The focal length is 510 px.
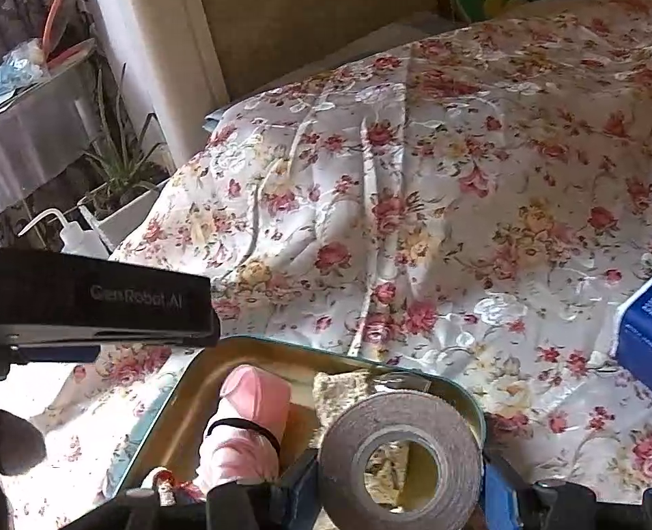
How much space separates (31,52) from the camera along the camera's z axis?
61.9cm

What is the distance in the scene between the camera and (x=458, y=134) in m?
0.35

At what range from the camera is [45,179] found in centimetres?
67.7

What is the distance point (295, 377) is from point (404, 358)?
0.07 metres

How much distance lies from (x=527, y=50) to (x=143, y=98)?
1.481ft

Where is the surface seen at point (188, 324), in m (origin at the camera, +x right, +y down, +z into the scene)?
(-0.040, 0.016, 0.144)

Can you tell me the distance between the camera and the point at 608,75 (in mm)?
405

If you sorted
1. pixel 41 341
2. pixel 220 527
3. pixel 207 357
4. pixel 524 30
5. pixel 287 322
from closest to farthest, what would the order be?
1. pixel 220 527
2. pixel 41 341
3. pixel 207 357
4. pixel 287 322
5. pixel 524 30

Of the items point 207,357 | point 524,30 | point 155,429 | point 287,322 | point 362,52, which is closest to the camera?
point 155,429

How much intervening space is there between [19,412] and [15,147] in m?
0.42

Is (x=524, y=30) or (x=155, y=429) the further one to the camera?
(x=524, y=30)

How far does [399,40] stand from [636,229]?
1.086 feet

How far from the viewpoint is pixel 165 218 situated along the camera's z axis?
42.2cm

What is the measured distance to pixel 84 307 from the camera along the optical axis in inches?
4.61

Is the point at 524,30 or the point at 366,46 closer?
the point at 524,30

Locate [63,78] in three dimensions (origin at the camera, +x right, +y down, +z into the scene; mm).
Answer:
(-405, -291, 669)

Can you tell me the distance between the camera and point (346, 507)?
0.371ft

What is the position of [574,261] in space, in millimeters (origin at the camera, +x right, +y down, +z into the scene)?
(173, -6, 328)

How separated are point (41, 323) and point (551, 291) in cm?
30.2

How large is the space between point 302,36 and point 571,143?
315mm

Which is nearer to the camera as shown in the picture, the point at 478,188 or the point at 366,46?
the point at 478,188

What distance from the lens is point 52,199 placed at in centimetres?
78.0

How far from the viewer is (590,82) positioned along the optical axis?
0.39 meters
